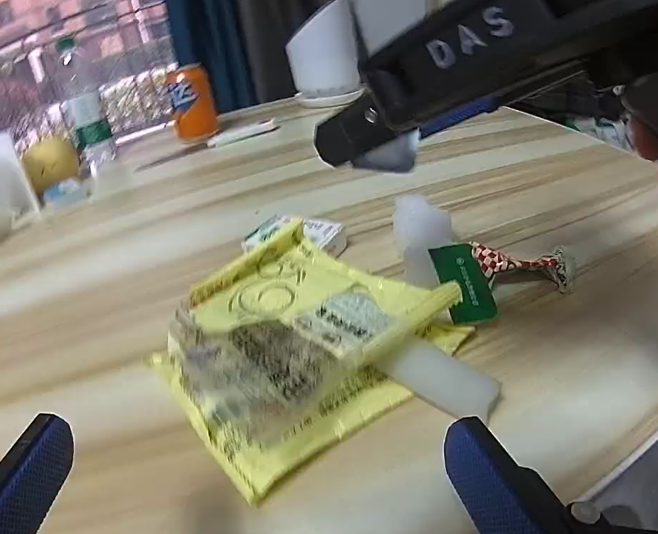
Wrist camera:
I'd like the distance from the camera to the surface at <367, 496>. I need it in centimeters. approx. 14.0 centimeters
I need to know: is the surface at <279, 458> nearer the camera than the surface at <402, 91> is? no
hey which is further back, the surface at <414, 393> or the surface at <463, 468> the surface at <414, 393>
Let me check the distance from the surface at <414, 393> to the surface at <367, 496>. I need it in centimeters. approx. 5.2 centimeters
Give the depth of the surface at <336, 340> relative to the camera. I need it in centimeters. approx. 18.5 centimeters
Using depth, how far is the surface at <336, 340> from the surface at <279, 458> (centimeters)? approx. 5.7 centimeters
